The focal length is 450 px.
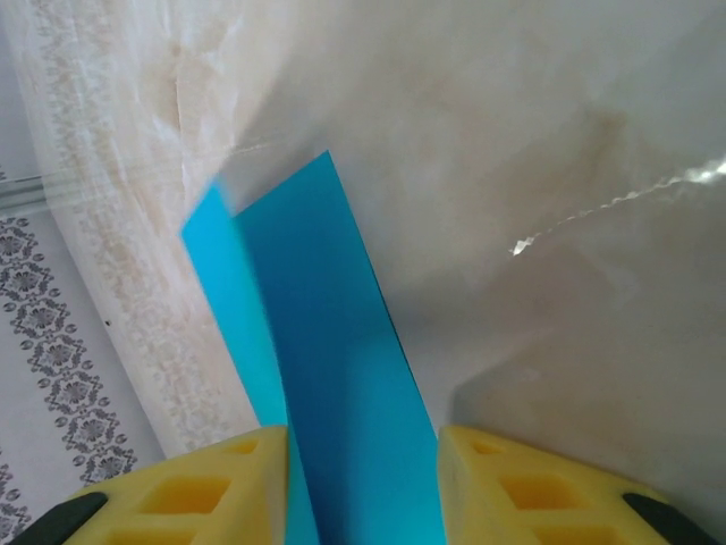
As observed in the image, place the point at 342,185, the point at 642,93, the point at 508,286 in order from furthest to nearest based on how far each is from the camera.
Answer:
the point at 342,185, the point at 508,286, the point at 642,93

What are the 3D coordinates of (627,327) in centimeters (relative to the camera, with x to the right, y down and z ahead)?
(3.6, 0.7, 6.1)

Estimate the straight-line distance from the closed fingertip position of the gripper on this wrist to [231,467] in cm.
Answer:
3.1

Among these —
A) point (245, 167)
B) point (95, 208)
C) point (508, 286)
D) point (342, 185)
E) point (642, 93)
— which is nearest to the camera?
point (642, 93)

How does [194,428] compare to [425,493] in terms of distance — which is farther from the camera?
[194,428]

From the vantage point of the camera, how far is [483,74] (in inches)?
2.50

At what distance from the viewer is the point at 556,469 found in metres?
0.070

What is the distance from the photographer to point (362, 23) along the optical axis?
0.077m

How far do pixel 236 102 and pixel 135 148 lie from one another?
0.112 metres

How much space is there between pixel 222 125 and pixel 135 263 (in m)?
0.208

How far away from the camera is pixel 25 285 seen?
0.625 metres

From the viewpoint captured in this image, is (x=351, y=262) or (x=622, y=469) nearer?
(x=622, y=469)

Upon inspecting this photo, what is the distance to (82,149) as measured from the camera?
30.4 cm

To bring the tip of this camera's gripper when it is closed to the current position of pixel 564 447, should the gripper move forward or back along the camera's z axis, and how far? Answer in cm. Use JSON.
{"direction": "back", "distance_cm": 1.7}

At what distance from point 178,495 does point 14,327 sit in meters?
0.704

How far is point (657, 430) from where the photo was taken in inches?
2.46

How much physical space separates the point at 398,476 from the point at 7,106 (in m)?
0.592

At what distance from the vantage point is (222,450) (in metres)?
0.078

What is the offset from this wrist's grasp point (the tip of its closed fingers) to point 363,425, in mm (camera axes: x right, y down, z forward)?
(-1, 1, 18)

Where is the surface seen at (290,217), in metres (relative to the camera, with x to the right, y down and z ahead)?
(-0.018, -0.015, 0.114)

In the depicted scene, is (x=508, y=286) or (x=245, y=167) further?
(x=245, y=167)

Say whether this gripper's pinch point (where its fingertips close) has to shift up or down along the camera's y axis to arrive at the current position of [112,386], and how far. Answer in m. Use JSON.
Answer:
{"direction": "down", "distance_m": 0.121}

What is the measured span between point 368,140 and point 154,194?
0.156 m

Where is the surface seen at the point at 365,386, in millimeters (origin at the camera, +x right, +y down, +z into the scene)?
(1, 26, 108)

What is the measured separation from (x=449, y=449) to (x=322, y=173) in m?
0.063

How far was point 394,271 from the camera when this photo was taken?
94mm

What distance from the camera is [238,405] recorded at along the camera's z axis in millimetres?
225
